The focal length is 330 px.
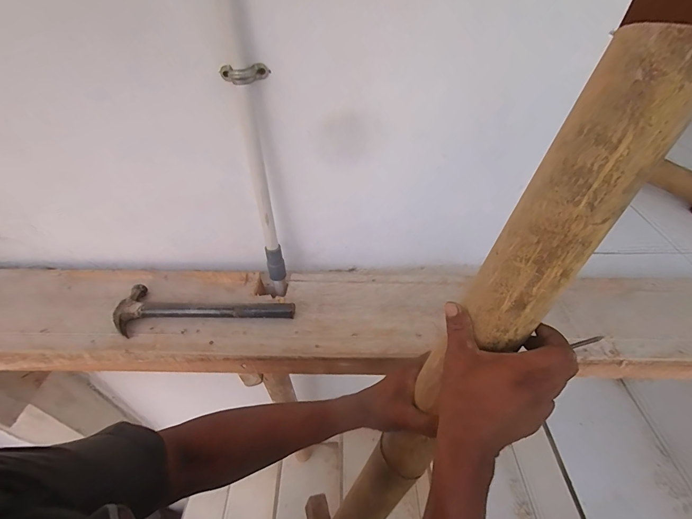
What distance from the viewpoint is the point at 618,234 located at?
800 millimetres

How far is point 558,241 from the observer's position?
0.26m

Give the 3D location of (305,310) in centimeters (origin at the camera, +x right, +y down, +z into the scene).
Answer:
(-7.4, 9.1, 59.2)

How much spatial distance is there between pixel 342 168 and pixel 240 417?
1.475 ft

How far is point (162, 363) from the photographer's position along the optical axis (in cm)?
55.7

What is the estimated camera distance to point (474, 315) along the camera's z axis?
12.86 inches

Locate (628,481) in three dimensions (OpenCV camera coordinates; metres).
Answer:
(0.628, 0.492, 0.730)

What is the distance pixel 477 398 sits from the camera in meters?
0.28

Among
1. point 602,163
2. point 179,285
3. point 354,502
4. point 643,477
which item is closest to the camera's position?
point 602,163

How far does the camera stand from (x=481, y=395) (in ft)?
0.92

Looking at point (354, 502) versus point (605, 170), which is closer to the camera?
point (605, 170)

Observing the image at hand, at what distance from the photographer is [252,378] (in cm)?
59.7

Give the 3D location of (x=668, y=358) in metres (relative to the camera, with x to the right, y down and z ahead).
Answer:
(0.531, 0.162, 0.540)

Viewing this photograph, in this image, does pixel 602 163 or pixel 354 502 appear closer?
pixel 602 163

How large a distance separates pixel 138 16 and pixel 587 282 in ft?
3.14

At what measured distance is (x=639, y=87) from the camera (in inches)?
8.49

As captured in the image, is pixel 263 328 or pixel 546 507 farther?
pixel 546 507

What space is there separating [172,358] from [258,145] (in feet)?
1.26

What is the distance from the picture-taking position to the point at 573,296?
0.63 m

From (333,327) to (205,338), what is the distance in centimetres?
21.4

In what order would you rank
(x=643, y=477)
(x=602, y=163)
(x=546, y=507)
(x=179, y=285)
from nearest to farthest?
(x=602, y=163) < (x=179, y=285) < (x=643, y=477) < (x=546, y=507)

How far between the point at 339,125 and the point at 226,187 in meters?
0.25

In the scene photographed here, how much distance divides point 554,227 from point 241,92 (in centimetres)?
44.3
